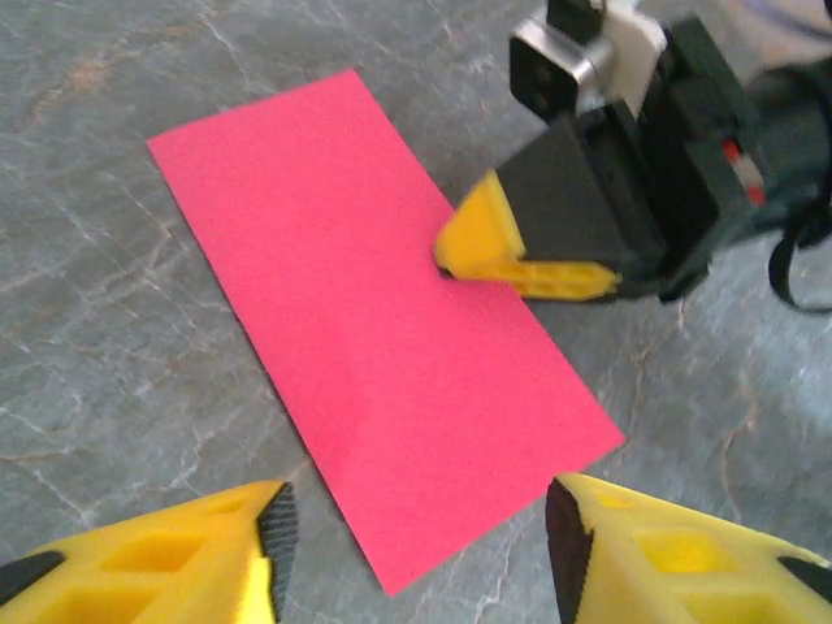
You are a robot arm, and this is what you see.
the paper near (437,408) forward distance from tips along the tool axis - 9.8 cm
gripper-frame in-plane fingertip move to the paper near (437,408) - right: 0.8 cm, down: 5.1 cm
